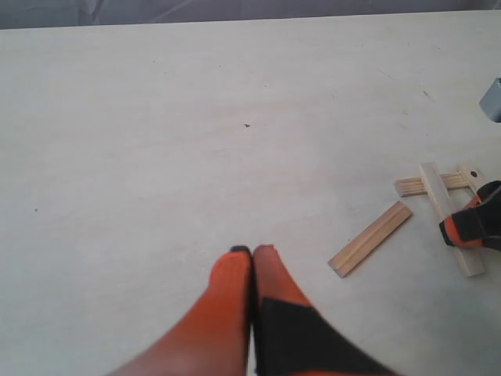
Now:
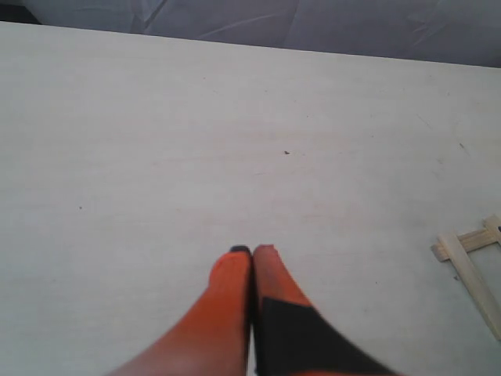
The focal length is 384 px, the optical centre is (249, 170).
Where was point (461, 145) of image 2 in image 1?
[425, 93]
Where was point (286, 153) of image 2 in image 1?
[247, 125]
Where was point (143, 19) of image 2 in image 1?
[89, 12]
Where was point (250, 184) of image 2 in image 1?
[212, 162]
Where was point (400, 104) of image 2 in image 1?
[360, 61]
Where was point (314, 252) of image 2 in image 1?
[283, 220]
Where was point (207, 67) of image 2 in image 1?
[157, 50]
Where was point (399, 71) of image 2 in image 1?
[357, 28]
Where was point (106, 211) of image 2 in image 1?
[63, 210]
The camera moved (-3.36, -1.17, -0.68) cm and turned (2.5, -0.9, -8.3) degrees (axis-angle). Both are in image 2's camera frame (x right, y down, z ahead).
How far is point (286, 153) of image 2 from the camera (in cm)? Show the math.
Match in image 1: (247, 125)
Lens distortion: small
Without the rotation = (247, 125) rotated by (-2.5, 0.9, 8.3) degrees = (258, 142)
Shift in x = 258 − 286 = -28 px
Pixels from centre = 258 − 249 = 9 px
Depth = (focal length × move right − pixels from centre × move ahead) / shift = (384 × (-3.36) − 9 × (-0.68)) / (-28) = (-1290.24 − (-6.12)) / (-28) = -1284.12 / (-28) = 45.9 cm
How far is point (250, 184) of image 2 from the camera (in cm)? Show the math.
Match in image 1: (212, 162)
Lens distortion: small
Without the rotation = (212, 162) rotated by (-2.5, 0.9, 8.3) degrees = (218, 174)
Shift in x = 218 − 250 = -32 px
Pixels from centre = 218 − 249 = -31 px
Depth = (focal length × move right − pixels from centre × move ahead) / shift = (384 × (-3.36) − (-31) × (-0.68)) / (-32) = (-1290.24 − 21.08) / (-32) = -1311.32 / (-32) = 41.0 cm
